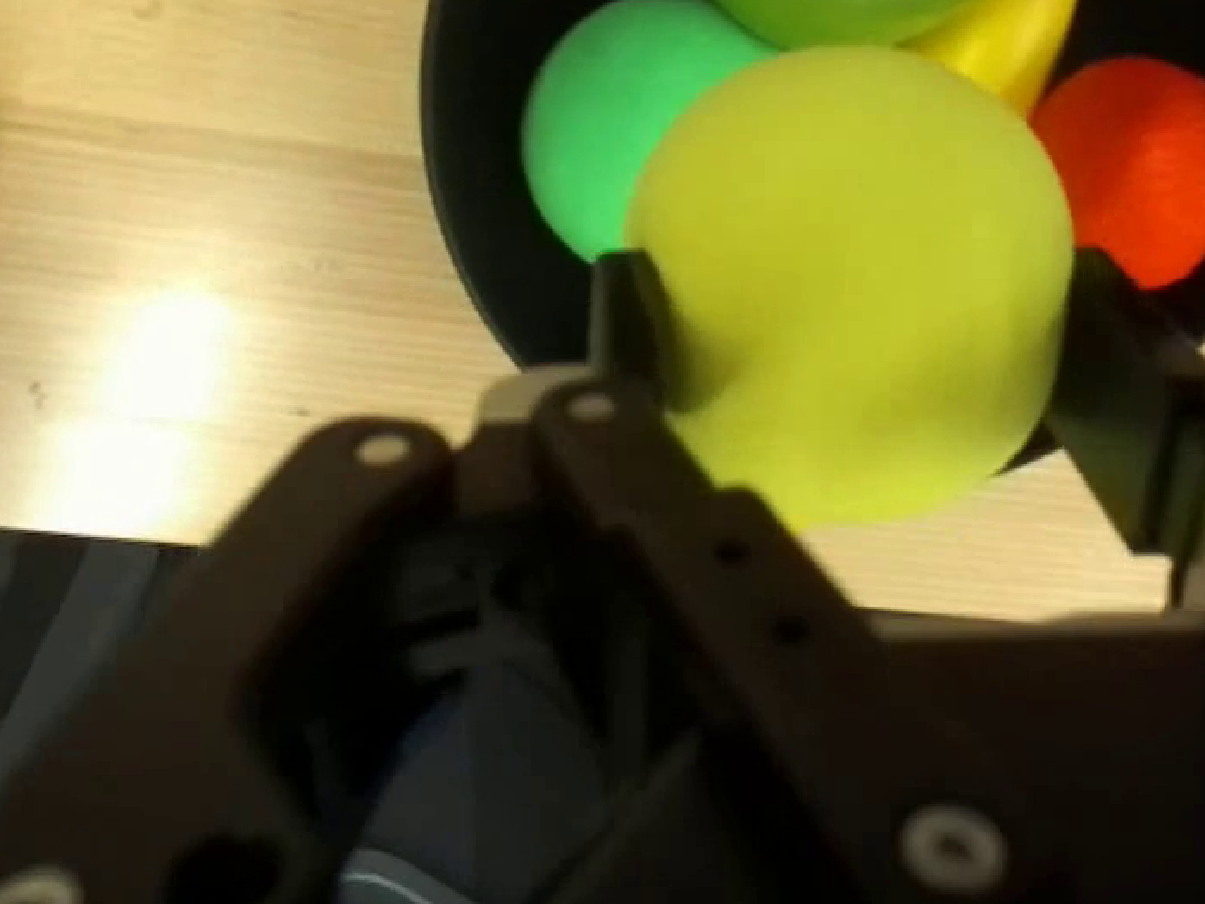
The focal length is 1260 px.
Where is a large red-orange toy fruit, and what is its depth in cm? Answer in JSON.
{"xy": [1140, 126], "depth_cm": 24.8}
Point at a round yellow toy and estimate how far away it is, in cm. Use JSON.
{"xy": [849, 226], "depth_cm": 15.1}
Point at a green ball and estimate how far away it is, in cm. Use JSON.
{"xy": [657, 45], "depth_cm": 24.3}
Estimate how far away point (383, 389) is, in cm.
33.0
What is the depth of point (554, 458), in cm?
11.4
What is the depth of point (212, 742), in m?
0.082
